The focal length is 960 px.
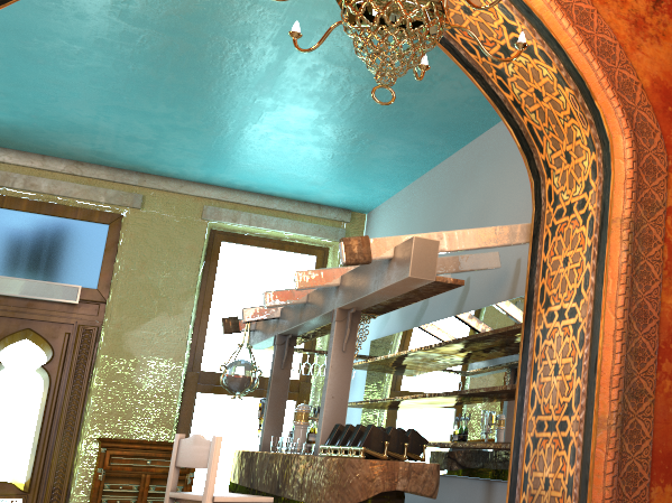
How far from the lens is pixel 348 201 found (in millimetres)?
12701

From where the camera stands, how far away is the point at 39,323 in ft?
40.5

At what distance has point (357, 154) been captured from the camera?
35.0 feet

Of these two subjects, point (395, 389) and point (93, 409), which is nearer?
point (395, 389)

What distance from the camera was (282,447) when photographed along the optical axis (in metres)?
8.51

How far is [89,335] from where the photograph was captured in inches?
486

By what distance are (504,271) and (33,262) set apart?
6300mm

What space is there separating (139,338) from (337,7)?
6.23 m

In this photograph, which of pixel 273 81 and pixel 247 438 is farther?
pixel 247 438

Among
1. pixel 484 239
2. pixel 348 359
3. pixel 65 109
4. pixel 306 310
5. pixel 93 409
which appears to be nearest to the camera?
pixel 484 239

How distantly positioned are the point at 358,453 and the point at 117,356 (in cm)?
645

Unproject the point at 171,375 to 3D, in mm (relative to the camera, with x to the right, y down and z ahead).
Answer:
(-1855, 1495, 12334)

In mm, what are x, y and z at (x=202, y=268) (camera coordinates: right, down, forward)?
(-1574, 212, 12745)

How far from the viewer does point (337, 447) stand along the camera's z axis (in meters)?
6.44

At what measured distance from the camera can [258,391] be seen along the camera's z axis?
12.6 meters

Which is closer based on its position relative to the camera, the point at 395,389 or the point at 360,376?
the point at 395,389

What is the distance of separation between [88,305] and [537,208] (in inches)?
291

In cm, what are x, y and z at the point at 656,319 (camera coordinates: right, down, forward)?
(184, 40, 531)

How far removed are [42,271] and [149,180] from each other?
1571 mm

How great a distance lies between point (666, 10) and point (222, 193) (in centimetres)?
787

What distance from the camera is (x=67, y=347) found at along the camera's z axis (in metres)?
12.4

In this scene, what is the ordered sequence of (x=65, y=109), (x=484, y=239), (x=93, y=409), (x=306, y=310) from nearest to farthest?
1. (x=484, y=239)
2. (x=306, y=310)
3. (x=65, y=109)
4. (x=93, y=409)

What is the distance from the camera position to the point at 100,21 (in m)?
8.19
